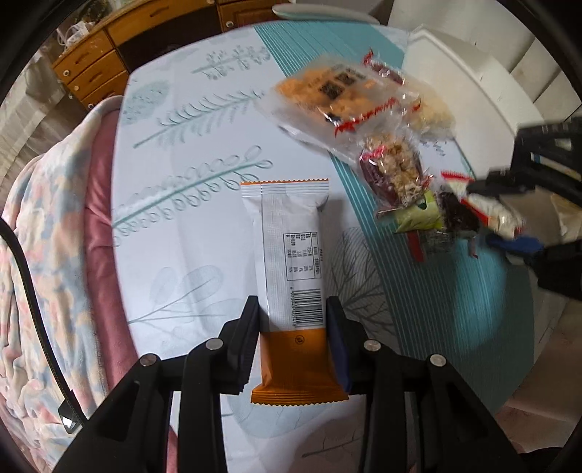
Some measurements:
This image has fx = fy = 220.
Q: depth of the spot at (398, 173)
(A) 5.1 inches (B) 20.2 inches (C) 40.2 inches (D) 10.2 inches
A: (A)
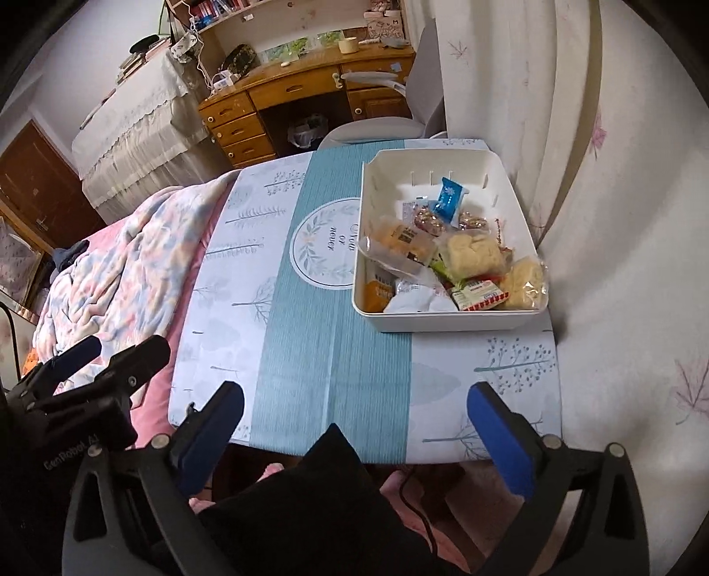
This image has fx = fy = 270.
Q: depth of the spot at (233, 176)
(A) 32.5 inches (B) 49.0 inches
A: (A)
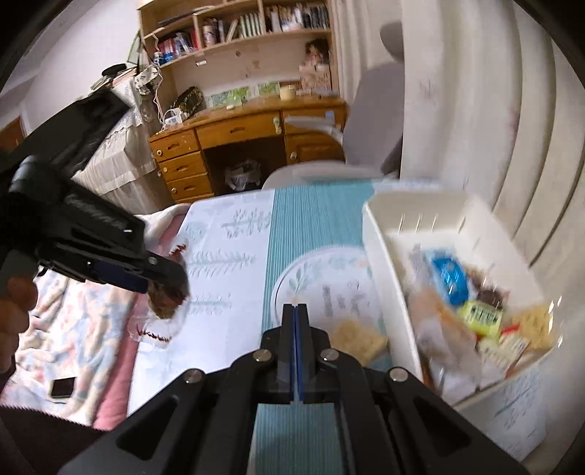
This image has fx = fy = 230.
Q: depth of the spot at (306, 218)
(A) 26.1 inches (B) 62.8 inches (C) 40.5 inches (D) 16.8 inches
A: (D)
